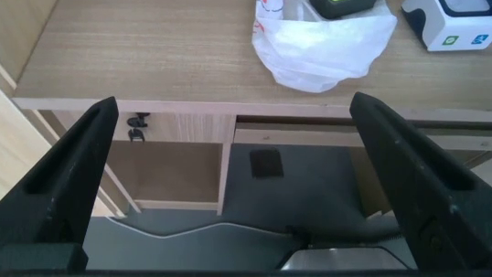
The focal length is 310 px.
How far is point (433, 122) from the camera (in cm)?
47.3
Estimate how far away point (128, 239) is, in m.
1.003
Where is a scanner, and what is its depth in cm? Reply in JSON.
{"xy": [454, 7], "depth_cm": 44.4}
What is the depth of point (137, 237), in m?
1.008
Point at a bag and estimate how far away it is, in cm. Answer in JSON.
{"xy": [319, 26], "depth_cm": 36.8}
